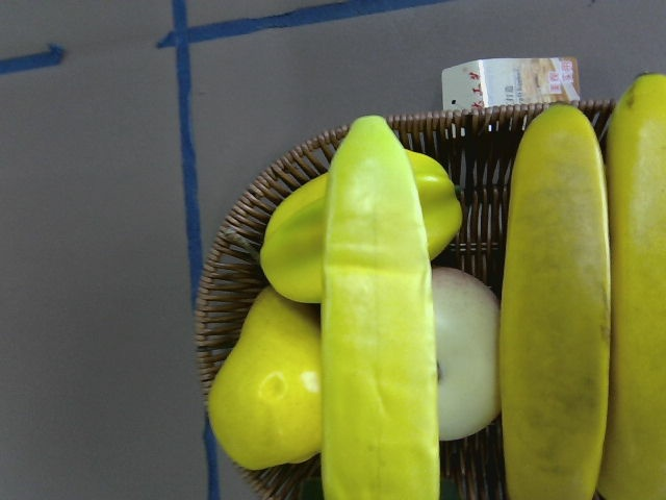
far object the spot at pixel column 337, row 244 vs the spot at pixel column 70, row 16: the spot at pixel column 70, row 16
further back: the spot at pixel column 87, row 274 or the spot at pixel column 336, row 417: the spot at pixel column 87, row 274
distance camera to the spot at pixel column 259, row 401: 8 inches
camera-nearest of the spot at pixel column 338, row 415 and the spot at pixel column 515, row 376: the spot at pixel column 338, row 415
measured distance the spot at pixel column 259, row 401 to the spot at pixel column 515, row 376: 4 inches
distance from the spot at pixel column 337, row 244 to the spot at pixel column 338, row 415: 2 inches
